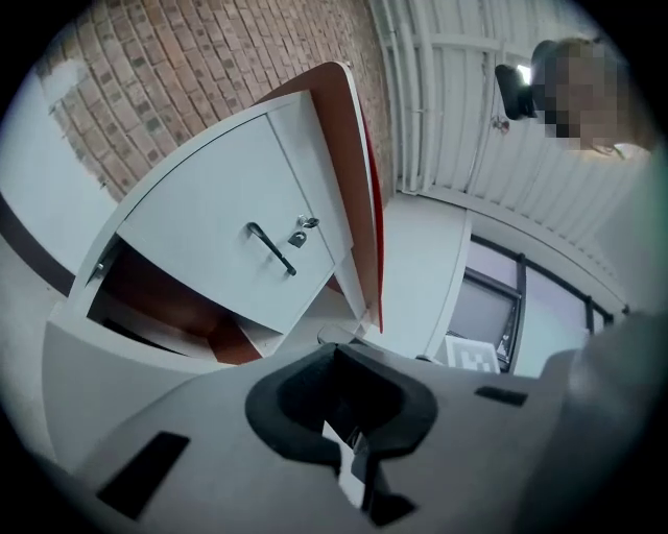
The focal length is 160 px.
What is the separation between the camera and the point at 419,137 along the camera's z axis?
1.412 m

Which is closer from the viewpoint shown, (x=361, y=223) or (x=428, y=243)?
(x=361, y=223)

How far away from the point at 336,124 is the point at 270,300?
0.938 feet

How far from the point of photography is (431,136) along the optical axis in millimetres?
1320

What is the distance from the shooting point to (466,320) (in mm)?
1377

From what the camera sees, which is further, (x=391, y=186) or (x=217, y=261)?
(x=391, y=186)

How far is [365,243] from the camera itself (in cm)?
37.1

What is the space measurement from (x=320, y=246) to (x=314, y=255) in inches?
0.82

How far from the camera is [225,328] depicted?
0.331 m

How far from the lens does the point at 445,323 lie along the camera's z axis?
1138mm

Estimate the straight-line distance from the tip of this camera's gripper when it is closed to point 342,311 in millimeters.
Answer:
744

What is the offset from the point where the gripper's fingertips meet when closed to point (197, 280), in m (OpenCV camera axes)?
(-0.157, -0.038, 0.034)

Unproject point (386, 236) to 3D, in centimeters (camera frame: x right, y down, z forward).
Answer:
(63.7, -35.1, 178.9)

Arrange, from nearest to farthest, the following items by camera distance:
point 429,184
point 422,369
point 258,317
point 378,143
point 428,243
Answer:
point 422,369, point 258,317, point 378,143, point 428,243, point 429,184

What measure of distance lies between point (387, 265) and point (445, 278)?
590 millimetres

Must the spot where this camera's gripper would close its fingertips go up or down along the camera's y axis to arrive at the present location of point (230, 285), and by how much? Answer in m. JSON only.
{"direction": "up", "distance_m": 0.029}

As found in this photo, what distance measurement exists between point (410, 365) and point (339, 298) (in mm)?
820

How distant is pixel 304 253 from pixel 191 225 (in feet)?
0.576

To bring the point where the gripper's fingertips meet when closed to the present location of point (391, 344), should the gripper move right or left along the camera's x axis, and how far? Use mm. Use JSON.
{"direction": "right", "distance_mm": 474}

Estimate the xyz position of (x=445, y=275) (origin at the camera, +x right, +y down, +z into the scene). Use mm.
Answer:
(1110, 99, 1366)

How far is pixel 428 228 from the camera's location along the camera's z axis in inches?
67.63

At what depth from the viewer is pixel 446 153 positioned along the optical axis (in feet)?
4.968

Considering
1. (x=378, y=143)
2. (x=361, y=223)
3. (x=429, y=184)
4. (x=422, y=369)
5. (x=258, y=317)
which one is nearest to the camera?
(x=422, y=369)

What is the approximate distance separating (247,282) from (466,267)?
2.261 metres

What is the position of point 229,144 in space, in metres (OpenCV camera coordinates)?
(-0.104, -0.123, 0.119)

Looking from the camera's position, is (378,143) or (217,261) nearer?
(217,261)

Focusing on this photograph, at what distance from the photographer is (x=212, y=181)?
4.86 inches
